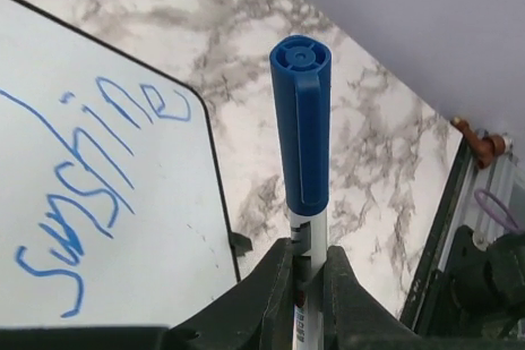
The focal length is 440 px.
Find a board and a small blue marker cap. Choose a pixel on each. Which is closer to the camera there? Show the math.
Board: pixel (94, 223), depth: about 29.5 cm
Small blue marker cap: pixel (301, 60), depth: about 9.0 cm
Depths: 9.0 < 29.5
Answer: small blue marker cap
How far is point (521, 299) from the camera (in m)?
0.450
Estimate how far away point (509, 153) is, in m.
0.749
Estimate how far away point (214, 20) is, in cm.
55.5
